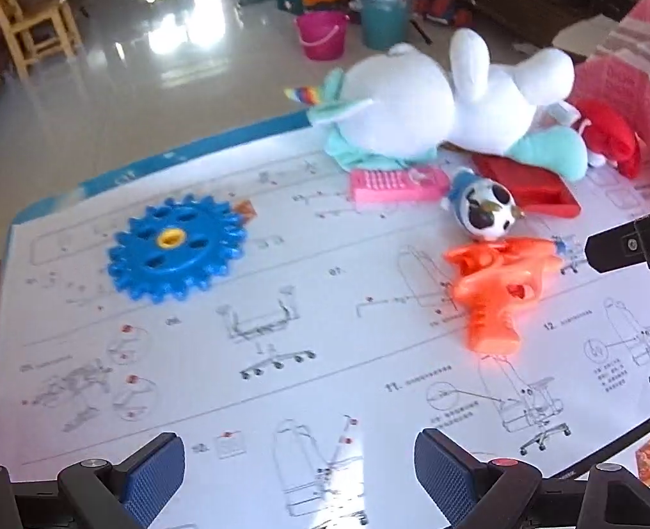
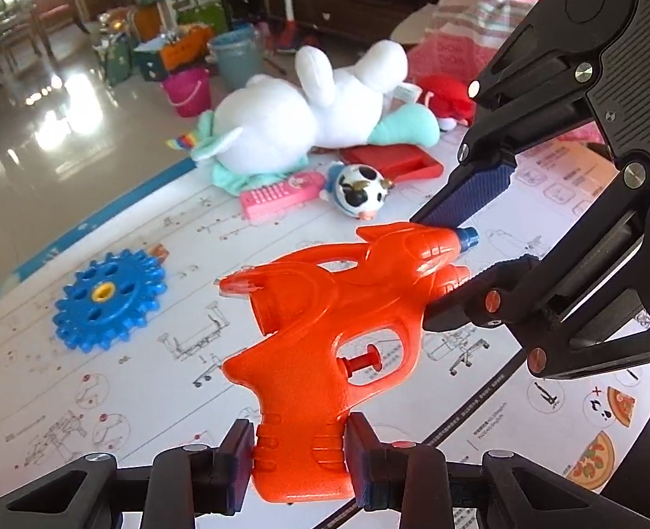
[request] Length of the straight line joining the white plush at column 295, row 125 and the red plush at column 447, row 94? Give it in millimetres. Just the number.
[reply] 190
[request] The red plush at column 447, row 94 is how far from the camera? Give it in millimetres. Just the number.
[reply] 487
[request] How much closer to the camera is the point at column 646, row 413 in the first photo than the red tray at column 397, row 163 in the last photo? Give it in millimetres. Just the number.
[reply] 192
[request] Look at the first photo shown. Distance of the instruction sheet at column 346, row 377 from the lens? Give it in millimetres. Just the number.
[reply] 313
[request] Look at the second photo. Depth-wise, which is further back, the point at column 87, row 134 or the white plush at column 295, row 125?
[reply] point at column 87, row 134
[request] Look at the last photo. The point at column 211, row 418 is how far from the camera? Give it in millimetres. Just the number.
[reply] 301
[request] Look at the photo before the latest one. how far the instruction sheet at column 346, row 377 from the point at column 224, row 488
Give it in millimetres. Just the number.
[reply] 109
